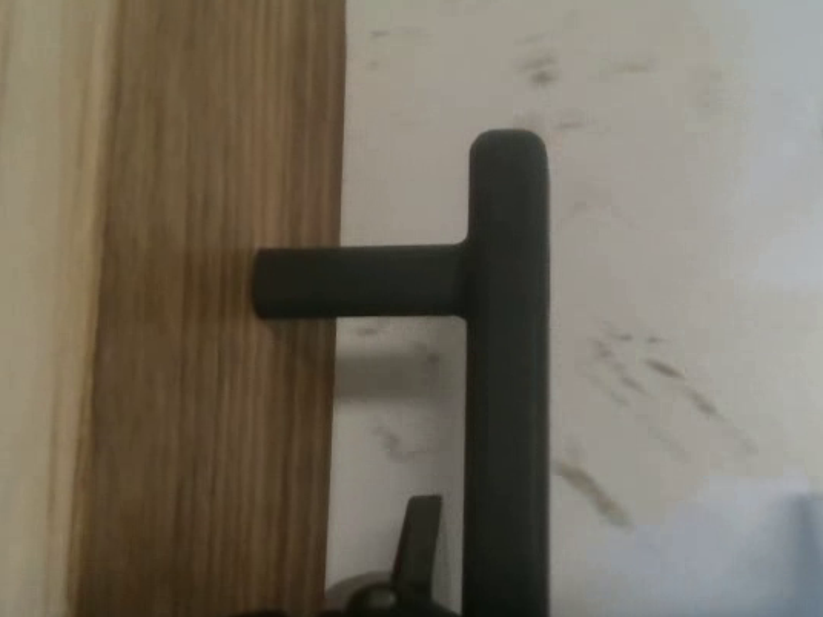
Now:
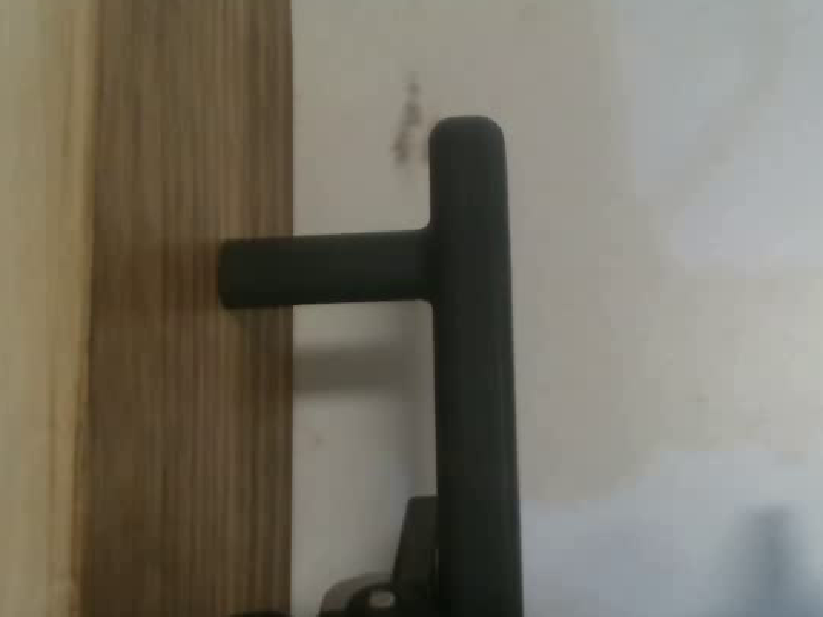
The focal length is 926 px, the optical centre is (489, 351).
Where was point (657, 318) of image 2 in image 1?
out of view
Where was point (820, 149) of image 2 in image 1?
out of view
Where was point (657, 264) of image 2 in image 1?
out of view
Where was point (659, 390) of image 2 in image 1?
out of view
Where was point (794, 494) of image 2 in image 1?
out of view
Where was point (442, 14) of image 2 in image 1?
out of view
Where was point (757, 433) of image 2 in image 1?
out of view
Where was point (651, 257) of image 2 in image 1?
out of view
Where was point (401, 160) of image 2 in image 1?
out of view
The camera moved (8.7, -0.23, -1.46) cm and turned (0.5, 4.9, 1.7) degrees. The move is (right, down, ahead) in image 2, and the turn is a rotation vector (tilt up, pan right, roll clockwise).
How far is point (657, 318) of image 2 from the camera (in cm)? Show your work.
Same point in image 1: out of view, so can't triangulate
Depth by eye ≈ 24.3 cm
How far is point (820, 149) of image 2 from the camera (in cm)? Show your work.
Same point in image 1: out of view, so can't triangulate
Depth by eye ≈ 24.9 cm
